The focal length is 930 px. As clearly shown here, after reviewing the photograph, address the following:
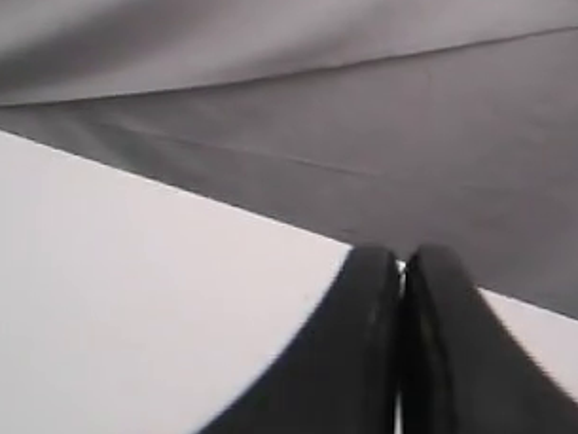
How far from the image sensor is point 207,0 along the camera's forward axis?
4.061ft

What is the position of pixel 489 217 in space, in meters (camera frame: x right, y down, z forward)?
(0.271, 0.002, 1.254)

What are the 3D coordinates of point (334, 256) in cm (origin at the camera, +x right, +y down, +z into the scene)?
(3.6, 3.2, 75.4)

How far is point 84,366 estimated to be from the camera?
0.59 metres

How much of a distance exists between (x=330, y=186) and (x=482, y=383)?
1.22 metres

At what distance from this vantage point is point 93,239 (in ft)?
2.35

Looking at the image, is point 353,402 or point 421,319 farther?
point 421,319

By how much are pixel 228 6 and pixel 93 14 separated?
0.629 feet

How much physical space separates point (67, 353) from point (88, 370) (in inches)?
0.81

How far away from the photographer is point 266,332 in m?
0.65

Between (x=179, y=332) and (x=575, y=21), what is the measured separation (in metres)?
0.71

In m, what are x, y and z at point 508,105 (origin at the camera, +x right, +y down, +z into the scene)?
(0.284, -0.143, 1.181)

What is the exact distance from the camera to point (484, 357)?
0.286ft

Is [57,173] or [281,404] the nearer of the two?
[281,404]

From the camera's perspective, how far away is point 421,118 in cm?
122.4

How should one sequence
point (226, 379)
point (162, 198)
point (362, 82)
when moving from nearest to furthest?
point (226, 379), point (162, 198), point (362, 82)

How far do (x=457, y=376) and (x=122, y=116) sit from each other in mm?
1309

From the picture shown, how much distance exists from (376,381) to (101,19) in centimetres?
126.8

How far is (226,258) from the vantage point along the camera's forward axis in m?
0.72

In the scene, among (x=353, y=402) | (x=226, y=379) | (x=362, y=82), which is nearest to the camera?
(x=353, y=402)

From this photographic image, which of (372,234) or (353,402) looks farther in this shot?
(372,234)

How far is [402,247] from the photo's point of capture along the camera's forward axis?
1.30m

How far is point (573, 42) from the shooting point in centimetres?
112.5
